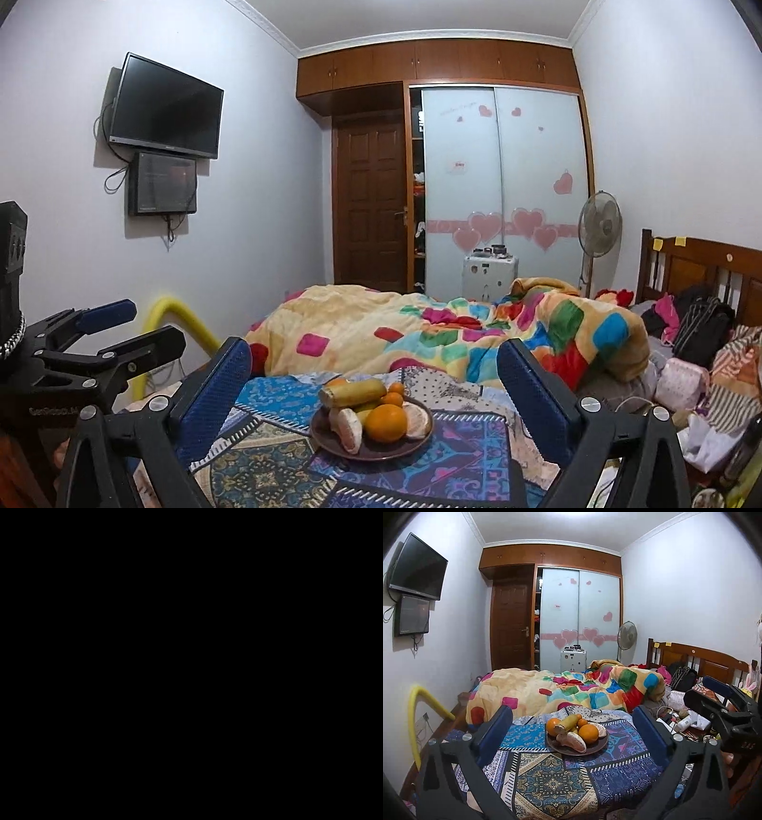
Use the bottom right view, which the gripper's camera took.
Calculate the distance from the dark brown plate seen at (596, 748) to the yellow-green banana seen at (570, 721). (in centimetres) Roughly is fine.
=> 11 centimetres
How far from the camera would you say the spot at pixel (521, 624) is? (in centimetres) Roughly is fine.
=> 262 centimetres
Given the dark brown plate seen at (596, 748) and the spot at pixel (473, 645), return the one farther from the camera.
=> the spot at pixel (473, 645)
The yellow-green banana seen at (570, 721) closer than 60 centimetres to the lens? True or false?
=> true
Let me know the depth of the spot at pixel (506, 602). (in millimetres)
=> 2457 millimetres
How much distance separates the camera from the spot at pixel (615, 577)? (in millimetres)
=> 2224 millimetres
